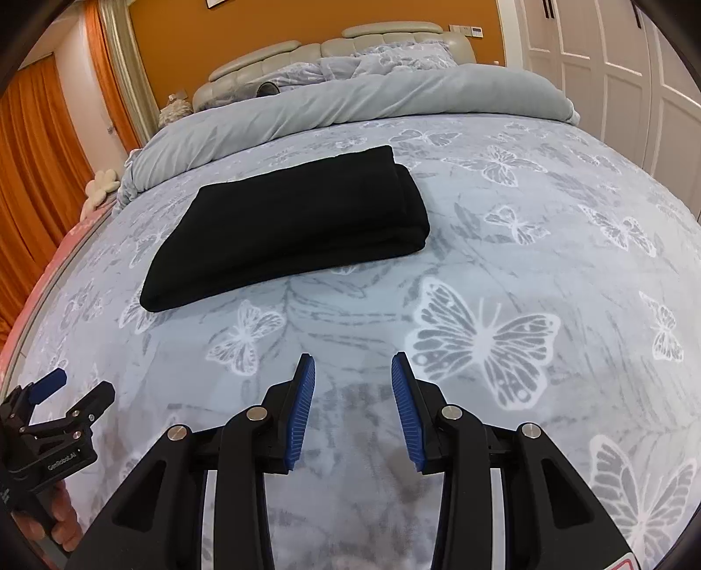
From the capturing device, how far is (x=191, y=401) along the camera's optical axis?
174mm

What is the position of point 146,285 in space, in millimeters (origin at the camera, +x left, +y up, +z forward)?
(240, 12, 250)

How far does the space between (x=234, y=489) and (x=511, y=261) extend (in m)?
0.24

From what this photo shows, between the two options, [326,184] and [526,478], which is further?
[326,184]

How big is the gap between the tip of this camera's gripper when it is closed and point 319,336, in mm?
71

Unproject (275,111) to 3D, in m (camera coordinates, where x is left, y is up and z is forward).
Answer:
(0.237, 0.571, 0.680)

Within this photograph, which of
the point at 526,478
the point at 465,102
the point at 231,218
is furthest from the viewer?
the point at 465,102

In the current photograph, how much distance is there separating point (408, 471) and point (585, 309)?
0.18 metres

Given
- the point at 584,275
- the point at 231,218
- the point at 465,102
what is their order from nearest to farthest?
the point at 584,275 → the point at 231,218 → the point at 465,102

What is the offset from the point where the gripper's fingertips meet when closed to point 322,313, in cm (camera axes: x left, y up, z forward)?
(2.4, 2.2, 8.0)

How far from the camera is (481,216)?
25.4 centimetres

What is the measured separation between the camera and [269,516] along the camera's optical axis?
11.3 centimetres

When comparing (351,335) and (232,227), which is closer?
(351,335)

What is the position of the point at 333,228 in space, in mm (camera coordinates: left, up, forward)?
(15, 54, 213)

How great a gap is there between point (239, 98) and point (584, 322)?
4.487 feet

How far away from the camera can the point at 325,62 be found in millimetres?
876

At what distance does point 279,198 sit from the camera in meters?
0.26

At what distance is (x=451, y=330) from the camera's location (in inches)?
6.94

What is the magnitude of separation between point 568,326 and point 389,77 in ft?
2.64

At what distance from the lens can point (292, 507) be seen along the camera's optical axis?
117 mm

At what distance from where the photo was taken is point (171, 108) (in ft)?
4.44

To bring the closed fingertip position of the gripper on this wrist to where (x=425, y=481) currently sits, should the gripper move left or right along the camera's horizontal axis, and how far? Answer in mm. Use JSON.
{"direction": "right", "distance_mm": 38}

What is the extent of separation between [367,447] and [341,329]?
8.6 centimetres

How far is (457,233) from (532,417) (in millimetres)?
178

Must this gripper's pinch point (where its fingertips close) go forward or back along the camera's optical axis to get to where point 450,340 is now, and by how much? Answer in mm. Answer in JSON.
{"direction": "forward", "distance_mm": 42}

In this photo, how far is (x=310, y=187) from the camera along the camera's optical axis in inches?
10.12

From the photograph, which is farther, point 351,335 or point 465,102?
point 465,102
